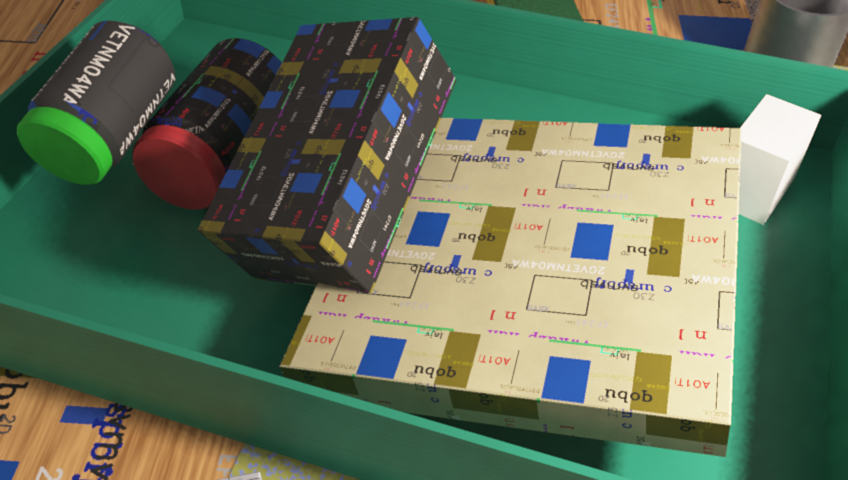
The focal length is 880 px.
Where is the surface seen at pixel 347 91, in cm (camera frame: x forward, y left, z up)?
(54.8, 4.7, 9.2)

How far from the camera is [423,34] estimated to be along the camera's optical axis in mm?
563

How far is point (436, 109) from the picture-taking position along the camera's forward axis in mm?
584

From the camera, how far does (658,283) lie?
505 millimetres

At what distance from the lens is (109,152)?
59.2 cm

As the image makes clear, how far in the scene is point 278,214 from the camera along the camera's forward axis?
0.516m

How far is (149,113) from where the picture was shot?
626 mm

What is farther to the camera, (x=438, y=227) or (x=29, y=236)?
(x=29, y=236)

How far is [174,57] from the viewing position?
796 millimetres

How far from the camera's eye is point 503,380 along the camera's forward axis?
475mm

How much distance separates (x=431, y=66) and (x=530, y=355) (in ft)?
0.672

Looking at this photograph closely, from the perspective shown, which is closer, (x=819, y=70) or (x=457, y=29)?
(x=819, y=70)

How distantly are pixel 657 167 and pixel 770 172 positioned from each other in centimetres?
10.7

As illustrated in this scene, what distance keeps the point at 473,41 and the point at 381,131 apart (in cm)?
25.4

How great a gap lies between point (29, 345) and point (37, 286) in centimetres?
8.8

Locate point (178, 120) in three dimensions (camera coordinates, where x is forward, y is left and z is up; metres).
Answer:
(0.618, 0.171, 0.083)
